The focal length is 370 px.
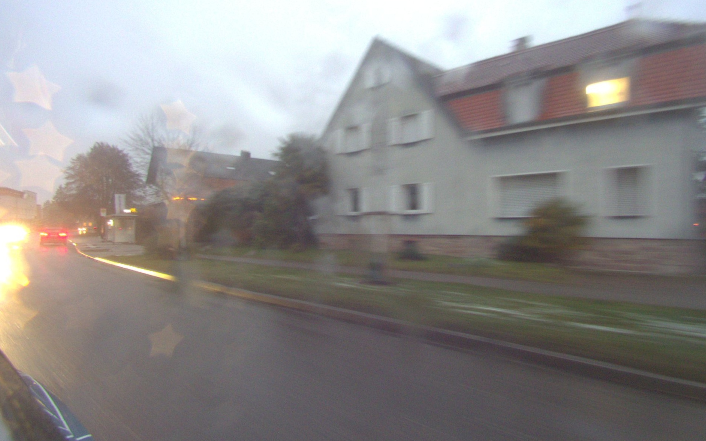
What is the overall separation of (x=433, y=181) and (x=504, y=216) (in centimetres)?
296

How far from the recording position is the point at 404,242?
1571cm

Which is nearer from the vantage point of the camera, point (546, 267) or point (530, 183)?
point (546, 267)

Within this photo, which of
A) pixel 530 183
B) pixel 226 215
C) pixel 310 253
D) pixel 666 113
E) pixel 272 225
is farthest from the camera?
pixel 226 215

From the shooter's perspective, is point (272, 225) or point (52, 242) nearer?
point (272, 225)

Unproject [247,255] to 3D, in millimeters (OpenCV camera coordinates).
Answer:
(-5145, 1652, 18082)

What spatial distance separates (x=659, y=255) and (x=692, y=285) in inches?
75.4

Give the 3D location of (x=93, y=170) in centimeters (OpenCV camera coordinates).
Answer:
(-4398, -825, 6292)

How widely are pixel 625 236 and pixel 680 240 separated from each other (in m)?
1.22

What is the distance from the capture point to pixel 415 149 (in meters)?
15.2

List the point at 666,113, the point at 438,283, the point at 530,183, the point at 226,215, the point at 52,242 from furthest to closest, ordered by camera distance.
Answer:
1. the point at 52,242
2. the point at 226,215
3. the point at 530,183
4. the point at 666,113
5. the point at 438,283

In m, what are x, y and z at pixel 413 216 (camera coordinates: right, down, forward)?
(2.47, -0.16, 15.32)

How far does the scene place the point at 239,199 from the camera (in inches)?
866

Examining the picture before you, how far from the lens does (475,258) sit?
13725mm

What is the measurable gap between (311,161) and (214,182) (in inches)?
1237

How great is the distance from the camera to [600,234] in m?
11.3

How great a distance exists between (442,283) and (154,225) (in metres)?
28.7

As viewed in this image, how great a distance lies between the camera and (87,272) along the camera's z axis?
44.3 feet

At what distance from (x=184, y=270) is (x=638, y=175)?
47.2 ft

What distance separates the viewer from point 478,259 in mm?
11643

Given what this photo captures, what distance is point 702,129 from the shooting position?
998cm

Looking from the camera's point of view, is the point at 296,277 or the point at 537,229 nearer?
the point at 296,277

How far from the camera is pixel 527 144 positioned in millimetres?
12645
